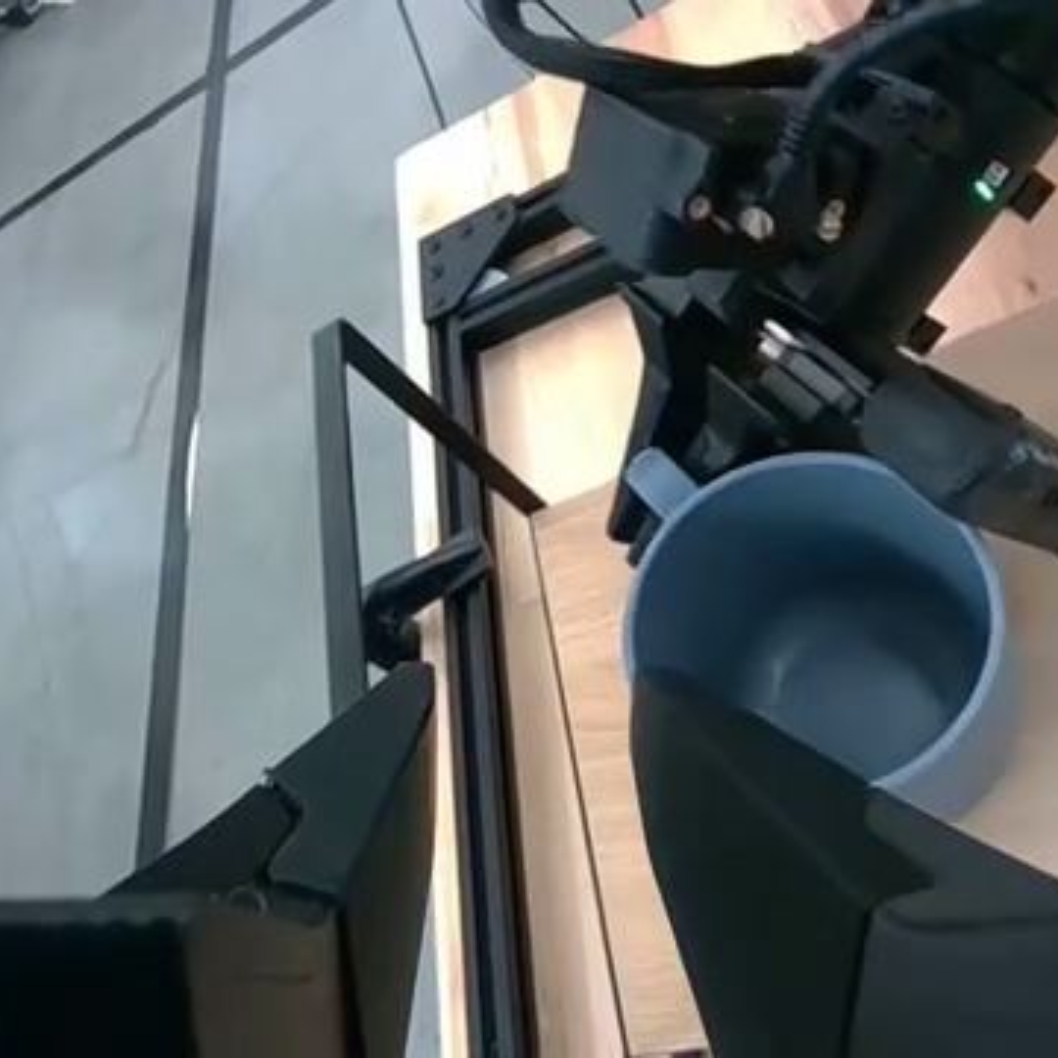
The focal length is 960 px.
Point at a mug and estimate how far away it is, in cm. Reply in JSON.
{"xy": [824, 624], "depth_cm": 29.0}
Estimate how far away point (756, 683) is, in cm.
29.2
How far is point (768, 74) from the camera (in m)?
0.233
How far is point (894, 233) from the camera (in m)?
0.233
